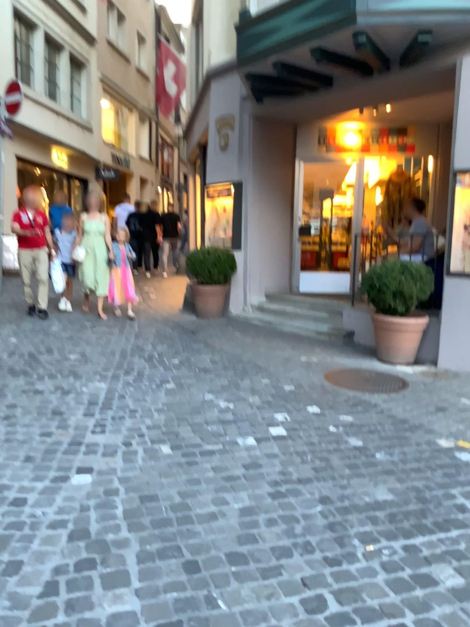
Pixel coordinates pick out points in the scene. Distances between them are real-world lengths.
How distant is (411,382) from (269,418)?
1636mm

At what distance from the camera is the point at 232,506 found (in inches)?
94.1

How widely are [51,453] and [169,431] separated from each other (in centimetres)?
72

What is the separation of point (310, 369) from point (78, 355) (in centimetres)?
208

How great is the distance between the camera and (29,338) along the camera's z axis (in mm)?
4914

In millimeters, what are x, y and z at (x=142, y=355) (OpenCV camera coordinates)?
(-848, 447, 4770)

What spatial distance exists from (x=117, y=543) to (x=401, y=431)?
2057 mm

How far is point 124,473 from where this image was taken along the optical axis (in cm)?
268

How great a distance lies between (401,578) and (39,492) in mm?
1637

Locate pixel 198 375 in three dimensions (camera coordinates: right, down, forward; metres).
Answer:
(-0.30, 0.58, 4.40)

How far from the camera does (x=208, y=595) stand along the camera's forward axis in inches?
68.9

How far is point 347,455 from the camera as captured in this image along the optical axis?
3002 millimetres

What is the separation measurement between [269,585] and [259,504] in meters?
0.60

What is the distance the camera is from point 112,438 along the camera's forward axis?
3.12 meters

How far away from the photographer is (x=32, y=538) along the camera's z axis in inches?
82.1

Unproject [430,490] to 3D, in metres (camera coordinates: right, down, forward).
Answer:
(1.00, 0.93, 2.62)

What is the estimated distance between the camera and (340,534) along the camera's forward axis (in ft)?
7.29

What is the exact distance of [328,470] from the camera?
9.23ft
